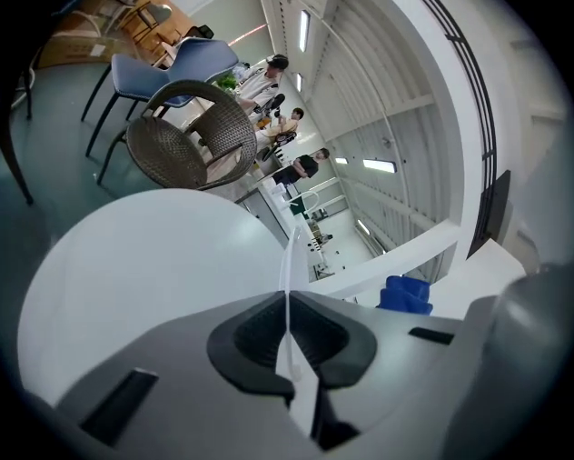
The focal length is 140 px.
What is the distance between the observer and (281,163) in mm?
3102

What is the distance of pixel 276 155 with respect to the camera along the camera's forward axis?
3065 mm

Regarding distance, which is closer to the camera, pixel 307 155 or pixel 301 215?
pixel 307 155

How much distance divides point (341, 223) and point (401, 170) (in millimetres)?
4240

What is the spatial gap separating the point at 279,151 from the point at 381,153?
234.4 centimetres

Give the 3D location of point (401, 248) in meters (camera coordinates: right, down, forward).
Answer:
(1.361, 0.227, 1.350)

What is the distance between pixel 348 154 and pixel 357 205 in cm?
215.8

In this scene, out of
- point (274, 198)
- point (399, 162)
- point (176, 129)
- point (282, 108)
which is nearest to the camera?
point (176, 129)

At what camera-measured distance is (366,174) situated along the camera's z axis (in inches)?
144.28

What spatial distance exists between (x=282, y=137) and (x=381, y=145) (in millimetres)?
2048

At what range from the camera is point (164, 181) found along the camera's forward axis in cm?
35.5

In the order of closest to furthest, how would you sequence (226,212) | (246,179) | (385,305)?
1. (385,305)
2. (226,212)
3. (246,179)

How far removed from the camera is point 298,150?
527.2cm

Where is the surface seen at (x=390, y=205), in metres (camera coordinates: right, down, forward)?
(2.529, -0.596, 2.852)

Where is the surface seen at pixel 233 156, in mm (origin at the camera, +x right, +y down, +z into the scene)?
(-1159, -1598, 2665)

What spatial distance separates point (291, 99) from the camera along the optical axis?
4.154 metres

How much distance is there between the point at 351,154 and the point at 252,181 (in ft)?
10.946

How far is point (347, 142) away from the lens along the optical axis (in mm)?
3705

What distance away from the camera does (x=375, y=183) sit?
3.409 metres

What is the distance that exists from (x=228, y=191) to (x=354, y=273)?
81.65 inches

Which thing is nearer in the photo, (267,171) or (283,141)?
(283,141)

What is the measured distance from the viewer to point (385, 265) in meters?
1.339

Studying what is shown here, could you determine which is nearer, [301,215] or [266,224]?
[266,224]
